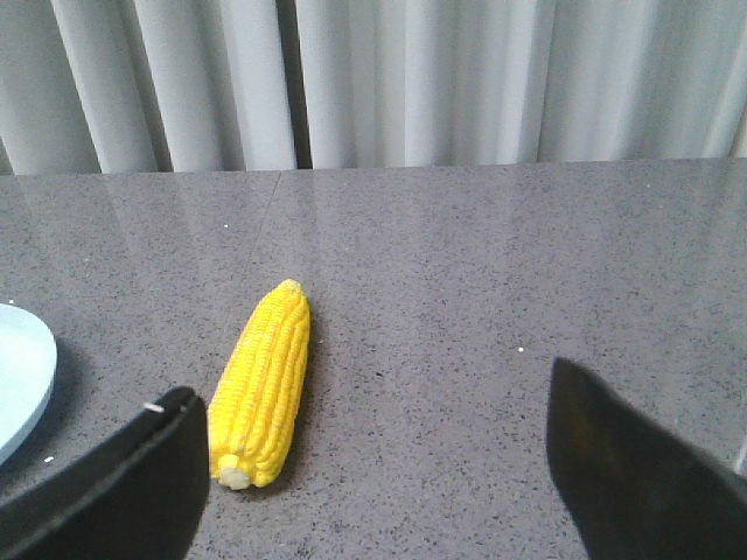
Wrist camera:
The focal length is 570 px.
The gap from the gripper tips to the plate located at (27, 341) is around 404 millimeters.
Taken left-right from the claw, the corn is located 69 millimeters to the left.
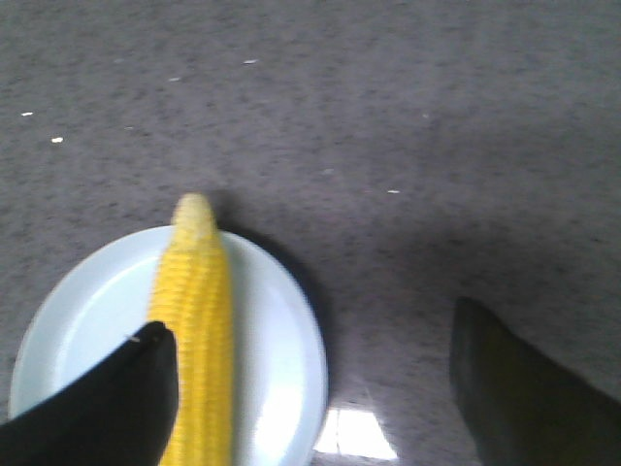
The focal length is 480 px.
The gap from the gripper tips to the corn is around 141 millimeters.
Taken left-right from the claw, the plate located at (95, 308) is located 136 millimeters to the left.
